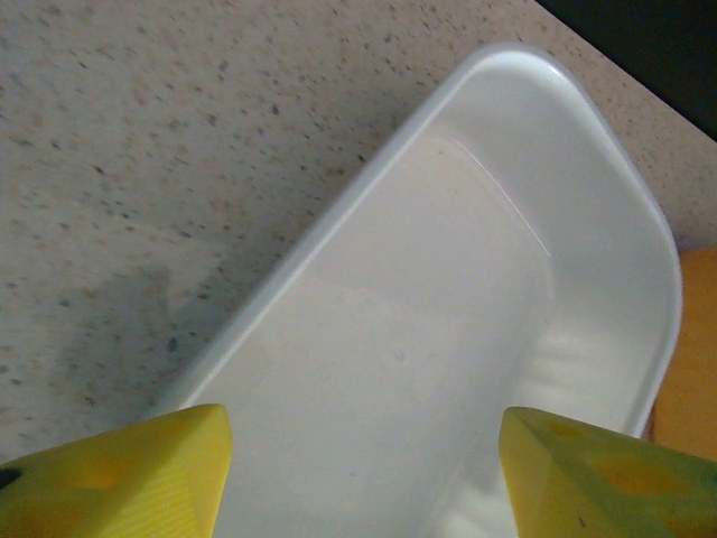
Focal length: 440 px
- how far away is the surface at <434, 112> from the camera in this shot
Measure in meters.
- about 0.142 m
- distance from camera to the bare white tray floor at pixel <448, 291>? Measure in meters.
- about 0.218 m
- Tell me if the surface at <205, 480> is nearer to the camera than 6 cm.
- nope
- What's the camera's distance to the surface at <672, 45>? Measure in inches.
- about 11.4 in
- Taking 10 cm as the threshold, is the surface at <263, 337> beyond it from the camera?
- yep
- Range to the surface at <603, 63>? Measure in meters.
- about 0.296 m
